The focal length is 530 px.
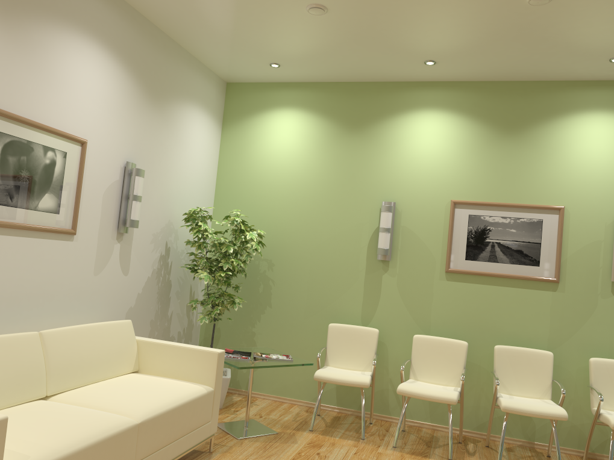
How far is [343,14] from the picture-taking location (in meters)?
4.07

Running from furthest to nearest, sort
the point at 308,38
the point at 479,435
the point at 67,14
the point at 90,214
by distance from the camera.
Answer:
the point at 479,435, the point at 308,38, the point at 90,214, the point at 67,14

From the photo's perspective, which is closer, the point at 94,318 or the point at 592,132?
the point at 94,318

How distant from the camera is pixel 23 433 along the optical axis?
2.51m

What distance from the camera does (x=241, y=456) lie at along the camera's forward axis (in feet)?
12.7

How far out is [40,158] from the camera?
349 centimetres

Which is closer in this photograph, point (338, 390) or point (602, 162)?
point (602, 162)

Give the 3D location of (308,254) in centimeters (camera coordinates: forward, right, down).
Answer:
(551, 2, 26)

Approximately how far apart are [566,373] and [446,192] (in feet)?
6.36

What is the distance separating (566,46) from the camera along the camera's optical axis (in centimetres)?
425

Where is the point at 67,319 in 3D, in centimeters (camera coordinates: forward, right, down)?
(385, -173, 64)

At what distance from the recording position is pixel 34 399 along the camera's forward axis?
306 centimetres

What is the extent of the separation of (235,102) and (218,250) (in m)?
1.82

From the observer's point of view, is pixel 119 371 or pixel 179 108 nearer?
pixel 119 371

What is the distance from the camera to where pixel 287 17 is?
422 centimetres

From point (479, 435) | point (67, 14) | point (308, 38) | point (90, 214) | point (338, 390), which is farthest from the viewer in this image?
point (338, 390)

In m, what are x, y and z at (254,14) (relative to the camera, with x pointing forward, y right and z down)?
(4.21, -0.41, -1.70)

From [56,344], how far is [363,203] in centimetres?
314

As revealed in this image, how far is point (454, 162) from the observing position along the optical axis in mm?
5170

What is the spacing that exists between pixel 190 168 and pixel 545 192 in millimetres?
3398

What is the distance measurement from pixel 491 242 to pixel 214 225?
2.87 meters

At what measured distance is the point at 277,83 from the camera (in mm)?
5779

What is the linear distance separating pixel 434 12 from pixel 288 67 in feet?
5.88
